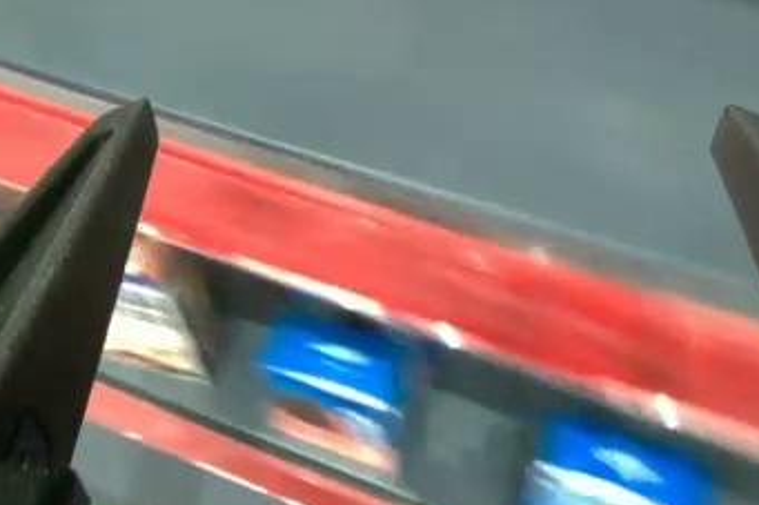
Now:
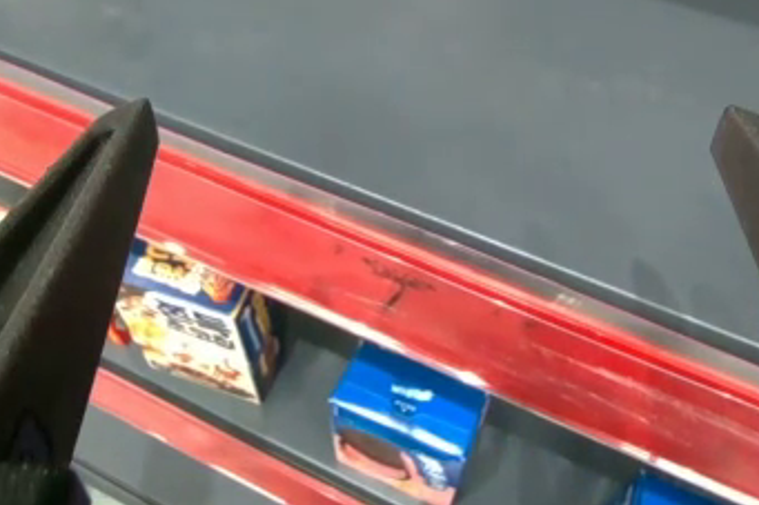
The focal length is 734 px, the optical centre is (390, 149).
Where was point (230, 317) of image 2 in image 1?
[169, 295]
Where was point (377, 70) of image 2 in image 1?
[268, 29]
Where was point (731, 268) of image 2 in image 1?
[598, 189]
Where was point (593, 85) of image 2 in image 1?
[475, 33]
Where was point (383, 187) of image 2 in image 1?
[272, 135]
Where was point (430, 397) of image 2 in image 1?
[361, 355]
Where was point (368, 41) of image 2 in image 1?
[261, 3]
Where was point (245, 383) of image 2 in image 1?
[189, 361]
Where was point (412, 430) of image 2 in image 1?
[344, 387]
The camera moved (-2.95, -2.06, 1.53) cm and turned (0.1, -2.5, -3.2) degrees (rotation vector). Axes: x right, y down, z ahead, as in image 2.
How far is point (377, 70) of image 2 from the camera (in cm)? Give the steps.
Same point in image 1: (268, 29)
Lens distortion: small
Without the rotation = (268, 29) rotated by (-0.1, 2.5, 3.2) degrees = (307, 25)
Parallax in x = 307 - 377 = -70 px
Pixels from centre = 307 - 390 = -83 px
Depth = (focal length * move right - pixels from centre * move ahead) / parallax = (734 * (-2.95) - (-83) * 1.53) / (-70) = (-2165.3 - (-126.99)) / (-70) = -2038.31 / (-70) = 29.1 cm
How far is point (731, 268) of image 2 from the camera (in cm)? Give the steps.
Same point in image 1: (598, 189)
Lens distortion: small
Without the rotation = (598, 189) rotated by (-0.1, 2.5, 3.2) degrees = (630, 203)
Parallax in x = 630 - 731 = -101 px
Pixels from centre = 630 - 390 = 240 px
Depth = (focal length * move right - pixels from centre * move ahead) / parallax = (734 * (-2.95) - 240 * 1.53) / (-101) = (-2165.3 - 367.2) / (-101) = -2532.5 / (-101) = 25.1 cm
